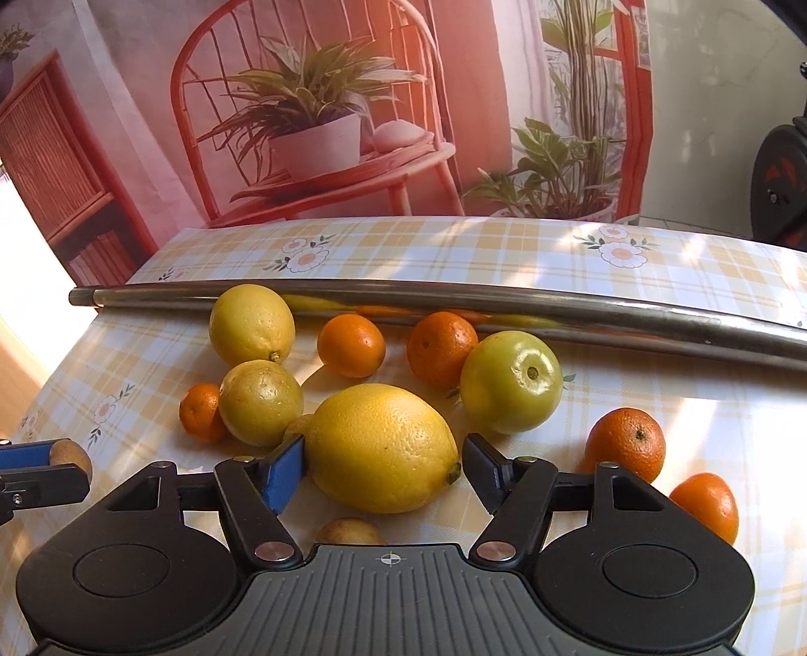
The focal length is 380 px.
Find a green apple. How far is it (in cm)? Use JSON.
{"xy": [511, 381], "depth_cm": 15.0}
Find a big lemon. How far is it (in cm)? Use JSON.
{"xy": [379, 449], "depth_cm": 11.8}
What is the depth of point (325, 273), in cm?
30.6
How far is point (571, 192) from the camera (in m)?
0.652
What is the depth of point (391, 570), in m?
0.054
